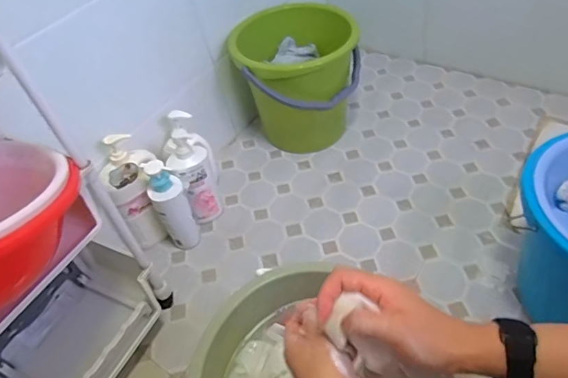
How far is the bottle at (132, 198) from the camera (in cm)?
97.2
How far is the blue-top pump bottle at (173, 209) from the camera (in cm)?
98.2
